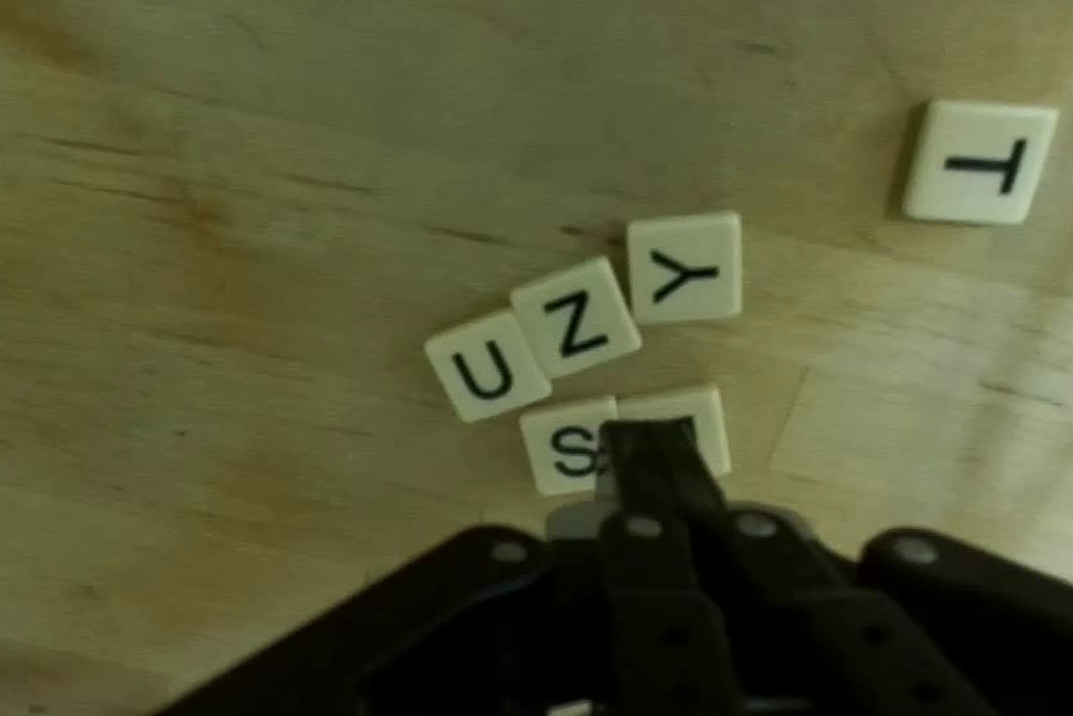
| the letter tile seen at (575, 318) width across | 18 mm |
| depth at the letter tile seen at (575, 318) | 173 mm |
